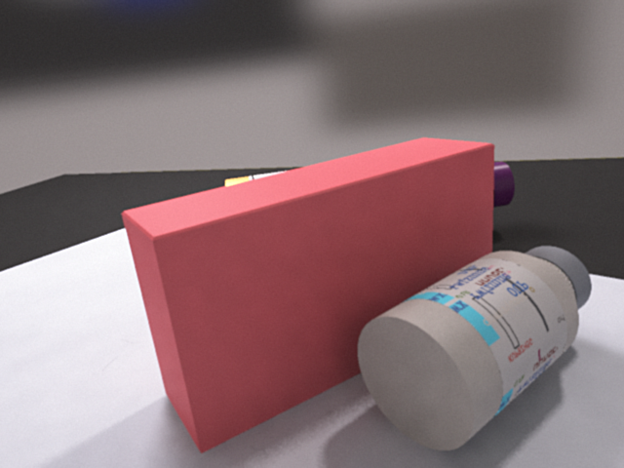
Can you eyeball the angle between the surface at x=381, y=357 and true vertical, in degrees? 0
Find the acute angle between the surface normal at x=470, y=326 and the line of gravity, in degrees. 34
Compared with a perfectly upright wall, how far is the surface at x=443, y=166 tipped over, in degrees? 0
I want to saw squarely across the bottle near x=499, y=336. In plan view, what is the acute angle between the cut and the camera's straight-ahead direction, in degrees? 41
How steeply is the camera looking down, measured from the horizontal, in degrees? 20
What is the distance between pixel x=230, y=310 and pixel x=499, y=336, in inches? 3
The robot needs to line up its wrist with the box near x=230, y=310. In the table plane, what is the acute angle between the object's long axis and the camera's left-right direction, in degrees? 34
